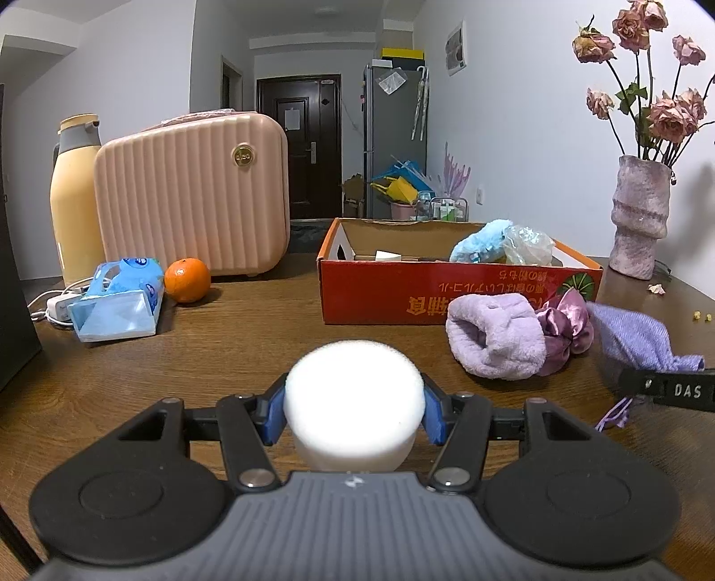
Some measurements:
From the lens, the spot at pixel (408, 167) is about 2.307 meters away.
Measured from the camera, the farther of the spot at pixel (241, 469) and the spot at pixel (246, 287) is the spot at pixel (246, 287).
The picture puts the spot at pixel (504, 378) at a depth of 0.237 meters.
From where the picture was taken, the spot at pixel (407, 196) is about 2.479 meters away.
